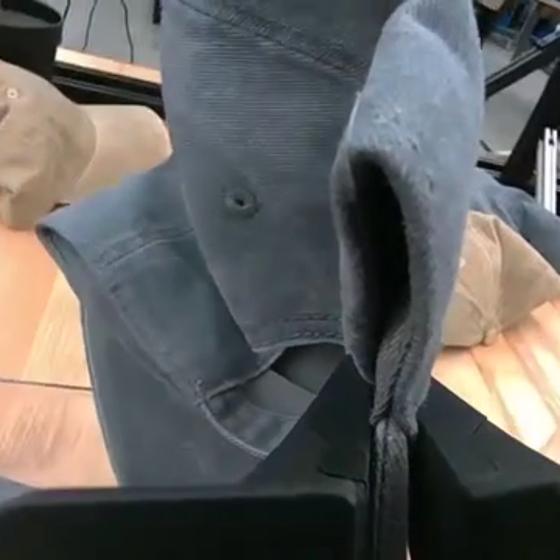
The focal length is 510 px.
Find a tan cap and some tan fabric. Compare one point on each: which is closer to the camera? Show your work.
Tan cap: pixel (55, 148), depth ~ 39.0 cm
Tan fabric: pixel (507, 279), depth ~ 44.9 cm
Comparison: 39.0 < 44.9
Answer: tan cap
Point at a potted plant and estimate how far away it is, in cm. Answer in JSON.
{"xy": [10, 30], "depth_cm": 45.6}
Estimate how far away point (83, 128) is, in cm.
42.8
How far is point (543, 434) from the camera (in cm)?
38.3
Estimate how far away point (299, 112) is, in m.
0.120
